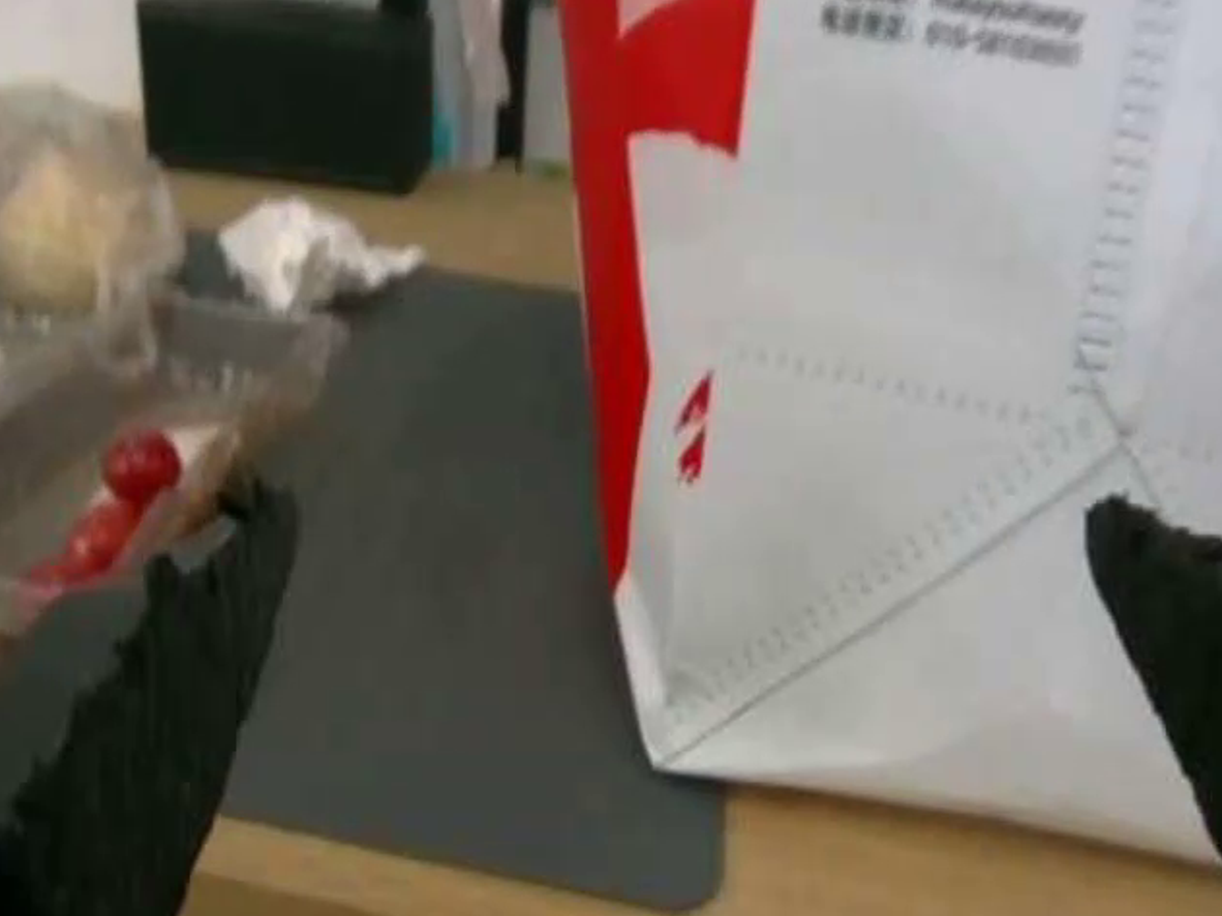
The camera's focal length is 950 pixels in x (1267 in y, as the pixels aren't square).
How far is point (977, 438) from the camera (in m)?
0.229
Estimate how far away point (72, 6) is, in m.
0.860
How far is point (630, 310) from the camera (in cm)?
26.2
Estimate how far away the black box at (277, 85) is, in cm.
69.4
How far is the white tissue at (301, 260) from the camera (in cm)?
51.9
